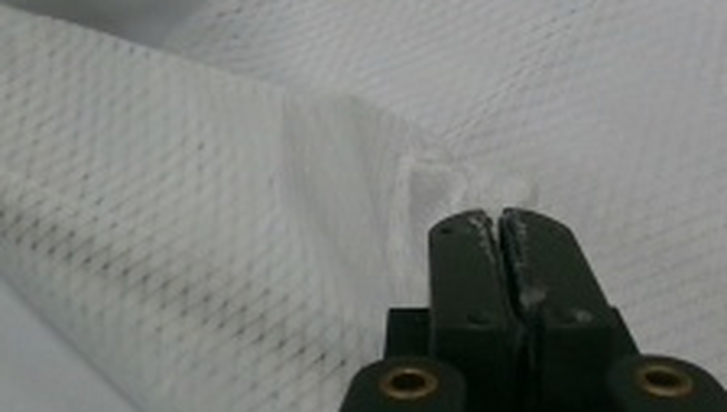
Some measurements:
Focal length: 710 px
From the viewpoint of this photo, the surface at (705, 251) is 7.6 inches away.
The camera depth at the surface at (520, 377) is 3.2 inches.
Taking the surface at (712, 296) as the reference, the surface at (381, 102) is farther away by 3.1 inches.
Looking through the camera, the surface at (384, 82) is about 10.5 inches away.
The Euclidean distance from the surface at (712, 296) to the surface at (520, 377) measures 5.1 inches.
From the viewpoint of this photo, the surface at (589, 387) is 3.0 inches away.
